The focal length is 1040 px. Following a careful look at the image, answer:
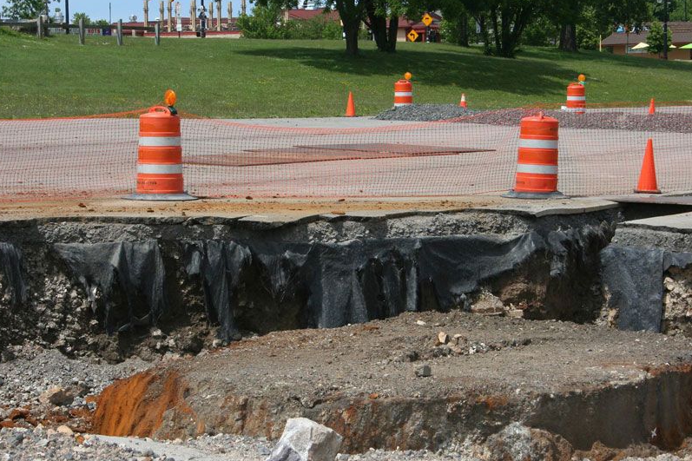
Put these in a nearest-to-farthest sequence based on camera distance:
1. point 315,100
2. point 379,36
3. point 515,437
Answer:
1. point 515,437
2. point 315,100
3. point 379,36

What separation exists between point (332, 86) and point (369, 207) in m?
25.7

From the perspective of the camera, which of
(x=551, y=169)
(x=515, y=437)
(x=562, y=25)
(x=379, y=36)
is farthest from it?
(x=562, y=25)

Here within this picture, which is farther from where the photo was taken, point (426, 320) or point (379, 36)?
point (379, 36)

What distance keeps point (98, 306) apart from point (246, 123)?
1330cm

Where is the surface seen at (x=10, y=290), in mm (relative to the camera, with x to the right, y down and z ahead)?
(-2585, 462, 8072)

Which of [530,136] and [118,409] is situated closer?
[118,409]

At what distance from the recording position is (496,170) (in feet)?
45.1

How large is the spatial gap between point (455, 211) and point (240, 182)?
392 cm

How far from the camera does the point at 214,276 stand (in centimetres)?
826

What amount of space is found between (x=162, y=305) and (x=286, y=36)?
64067 millimetres

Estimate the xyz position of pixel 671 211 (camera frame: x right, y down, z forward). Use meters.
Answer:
(3.04, -0.18, 9.59)

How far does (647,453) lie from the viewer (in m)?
6.37

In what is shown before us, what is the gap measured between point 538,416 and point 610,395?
55 cm

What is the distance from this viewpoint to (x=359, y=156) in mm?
15284

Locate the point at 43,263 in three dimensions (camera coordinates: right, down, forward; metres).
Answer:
(-2.37, 0.26, 8.22)

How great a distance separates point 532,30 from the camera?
7766 cm

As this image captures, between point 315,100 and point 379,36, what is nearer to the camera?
point 315,100

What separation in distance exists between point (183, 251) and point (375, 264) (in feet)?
5.05

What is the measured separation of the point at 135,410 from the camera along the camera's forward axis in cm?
685

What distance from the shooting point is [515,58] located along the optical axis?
5225cm

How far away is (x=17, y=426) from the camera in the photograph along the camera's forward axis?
21.8 feet

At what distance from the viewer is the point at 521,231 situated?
8817mm
